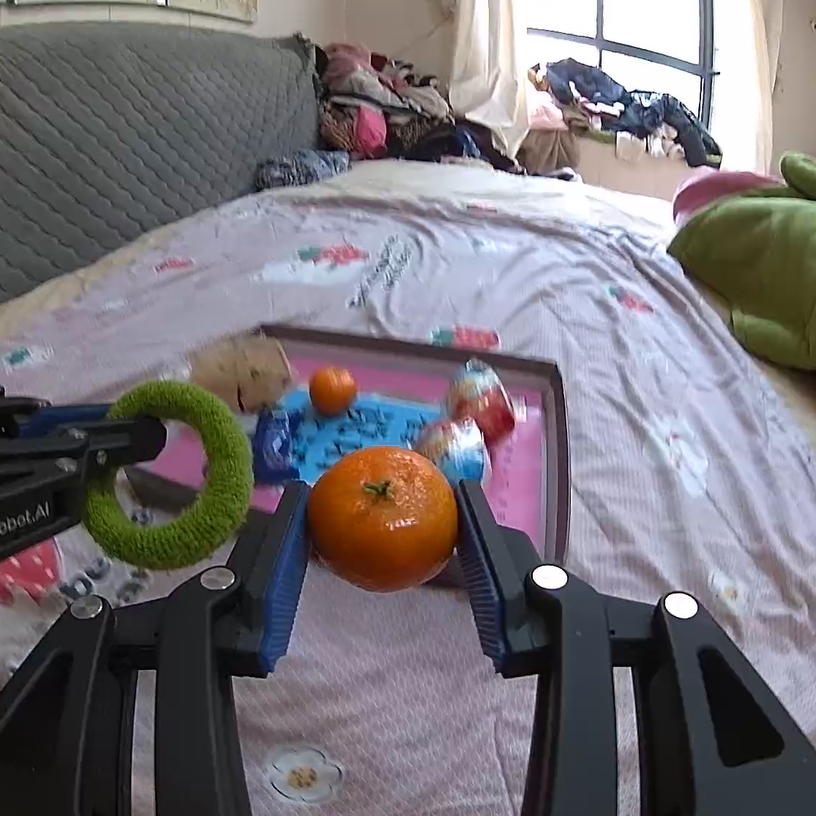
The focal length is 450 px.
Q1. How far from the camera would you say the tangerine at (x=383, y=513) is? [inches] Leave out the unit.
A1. 3.8

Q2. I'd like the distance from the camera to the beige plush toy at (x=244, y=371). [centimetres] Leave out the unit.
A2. 32.3

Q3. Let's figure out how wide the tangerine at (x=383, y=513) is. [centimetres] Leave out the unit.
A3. 3.5

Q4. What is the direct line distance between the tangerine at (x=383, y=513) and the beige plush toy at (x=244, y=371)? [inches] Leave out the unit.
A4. 9.9

